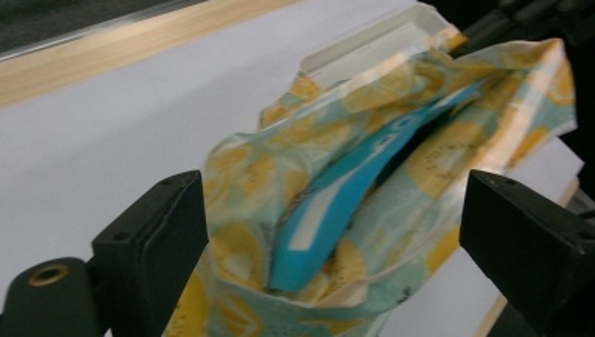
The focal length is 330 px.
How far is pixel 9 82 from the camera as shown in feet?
1.179

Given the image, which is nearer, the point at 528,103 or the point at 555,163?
the point at 528,103

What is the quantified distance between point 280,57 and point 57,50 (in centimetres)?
27.2

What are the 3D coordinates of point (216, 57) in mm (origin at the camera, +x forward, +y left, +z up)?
(444, 108, 147)

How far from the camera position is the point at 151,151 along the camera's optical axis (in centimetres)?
36.7

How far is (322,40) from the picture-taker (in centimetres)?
51.1

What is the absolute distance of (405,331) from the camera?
0.359m

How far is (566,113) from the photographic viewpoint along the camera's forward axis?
0.594 feet

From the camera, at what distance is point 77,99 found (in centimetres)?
36.9

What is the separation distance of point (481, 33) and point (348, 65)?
28.1cm

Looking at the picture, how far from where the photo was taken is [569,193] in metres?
0.528

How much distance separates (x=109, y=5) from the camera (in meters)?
1.276

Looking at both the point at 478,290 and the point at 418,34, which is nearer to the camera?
the point at 478,290

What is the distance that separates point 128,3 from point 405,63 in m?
1.437

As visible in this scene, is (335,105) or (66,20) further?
(66,20)

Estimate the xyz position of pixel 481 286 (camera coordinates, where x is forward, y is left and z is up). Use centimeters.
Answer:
(41.0, -23.0, -14.7)

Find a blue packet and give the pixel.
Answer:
(345, 194)

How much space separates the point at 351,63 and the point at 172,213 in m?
0.472
